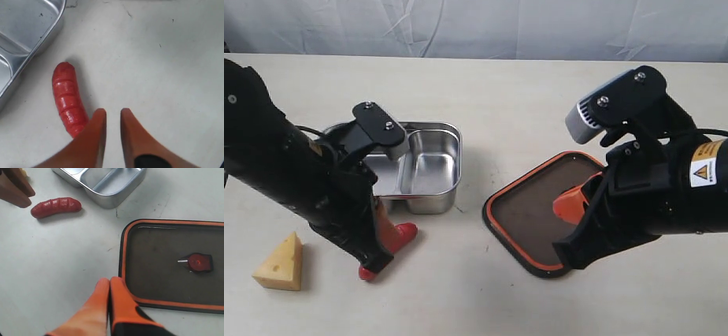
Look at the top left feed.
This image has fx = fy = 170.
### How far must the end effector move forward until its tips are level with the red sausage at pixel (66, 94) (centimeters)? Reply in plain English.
In the gripper's forward direction, the gap from the tips to the red sausage at pixel (66, 94) measures 6.5 cm.

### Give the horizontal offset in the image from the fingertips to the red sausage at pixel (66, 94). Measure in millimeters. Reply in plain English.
In the left-right direction, the red sausage at pixel (66, 94) is displaced from the claw by 50 mm to the left.

